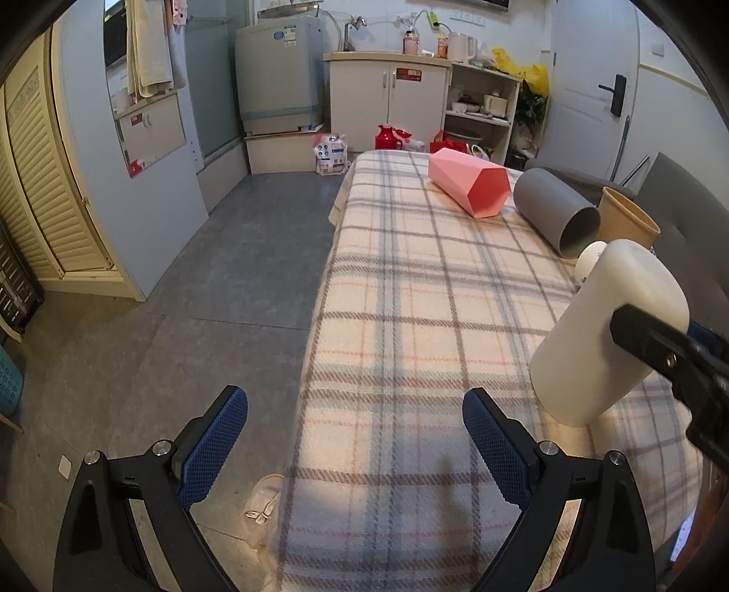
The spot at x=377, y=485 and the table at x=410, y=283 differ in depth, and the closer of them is the spot at x=377, y=485.
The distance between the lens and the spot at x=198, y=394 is 66.1 cm.
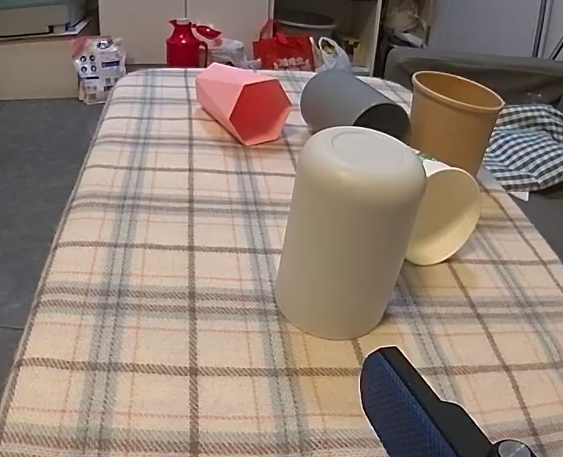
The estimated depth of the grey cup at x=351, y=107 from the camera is 40.8 cm.
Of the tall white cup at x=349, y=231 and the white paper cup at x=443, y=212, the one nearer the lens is the tall white cup.
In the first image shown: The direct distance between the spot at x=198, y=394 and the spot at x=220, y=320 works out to 26.3 cm.
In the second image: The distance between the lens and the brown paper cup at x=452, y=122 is 38.6 cm.
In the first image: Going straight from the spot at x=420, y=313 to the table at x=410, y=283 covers 3.0 cm.
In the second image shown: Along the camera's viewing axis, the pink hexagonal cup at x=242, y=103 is 43.1 cm out.
